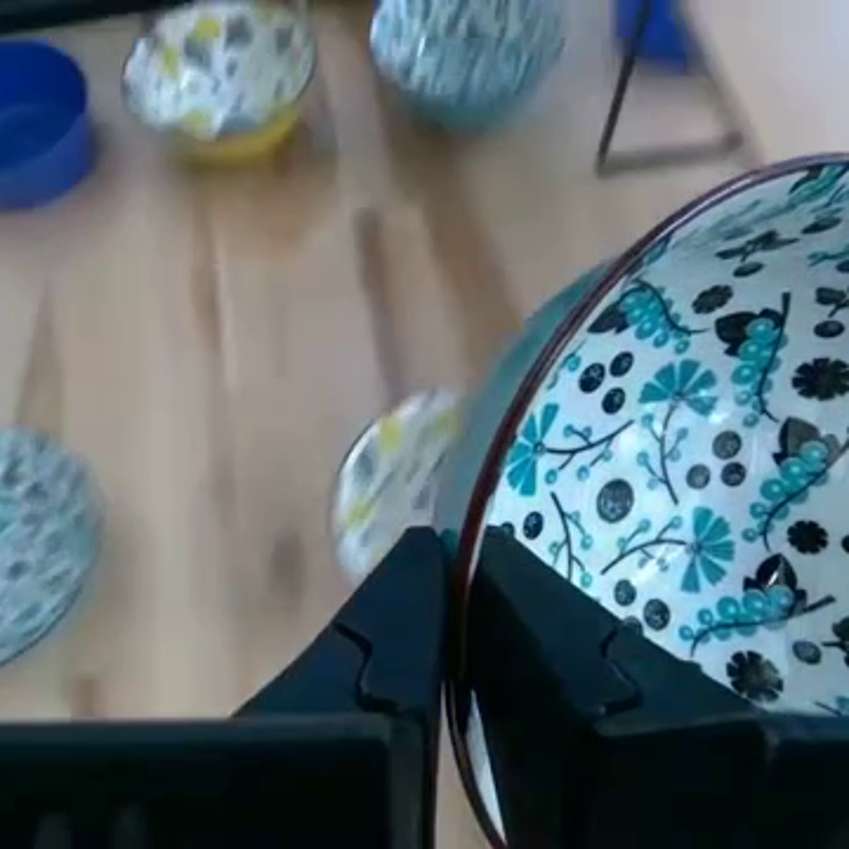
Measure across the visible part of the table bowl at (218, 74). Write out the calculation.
Actual span ≈ 11.8 cm
Edges: (123, 81), (307, 81)
Span in the image = 307 - 123 = 184 px
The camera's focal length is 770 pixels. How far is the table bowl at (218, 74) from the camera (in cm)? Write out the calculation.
Depth = focal length · actual span / span in the image = 770 · 11.8 / 184 = 49.4 cm
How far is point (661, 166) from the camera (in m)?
0.500
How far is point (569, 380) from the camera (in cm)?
14.4
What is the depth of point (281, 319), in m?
0.460
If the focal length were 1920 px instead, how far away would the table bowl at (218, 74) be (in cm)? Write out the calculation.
Depth = focal length · actual span / span in the image = 1920 · 11.8 / 184 = 123.1 cm
